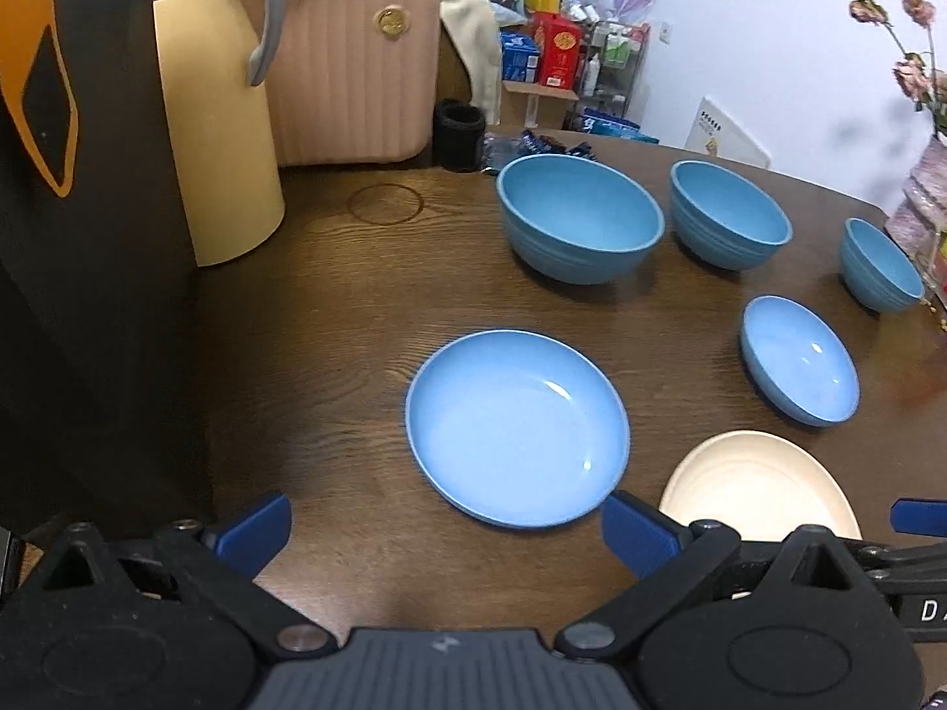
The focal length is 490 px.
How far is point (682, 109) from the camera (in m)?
1.510
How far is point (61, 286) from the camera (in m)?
0.134
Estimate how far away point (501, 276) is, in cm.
43.8
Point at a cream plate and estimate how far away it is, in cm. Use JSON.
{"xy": [753, 482], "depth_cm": 31.9}
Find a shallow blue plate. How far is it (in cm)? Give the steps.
Location: (517, 429)
Edges: (406, 429), (628, 429)
Apparent size = 628 - 406 = 222 px
Real size ≈ 14.8 cm
Depth = focal length * real size / apparent size = 490 * 14.8 / 222 = 32.7 cm
